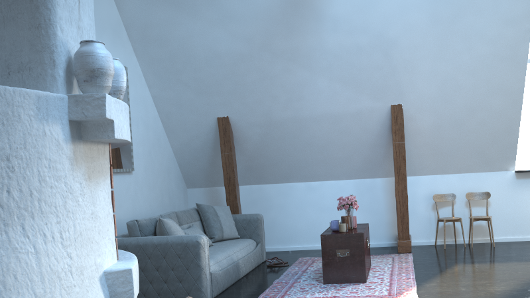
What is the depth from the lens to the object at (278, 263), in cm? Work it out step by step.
Opposite edges: (266, 264), (288, 262)
Actual size across the view ≈ 26.8 cm
Size in pixels = sqrt((288 - 266)^2 + (264 - 262)^2) = 22 px
Focal length ≈ 590 px
Distance from the camera = focal length * actual size / size in pixels = 590 * 26.8 / 22 = 718.7 cm
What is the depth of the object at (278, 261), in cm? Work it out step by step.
Opposite edges: (266, 263), (288, 262)
Actual size across the view ≈ 26.4 cm
Size in pixels = sqrt((288 - 266)^2 + (263 - 262)^2) = 22 px
Distance from the camera = focal length * actual size / size in pixels = 590 * 26.4 / 22 = 708.0 cm
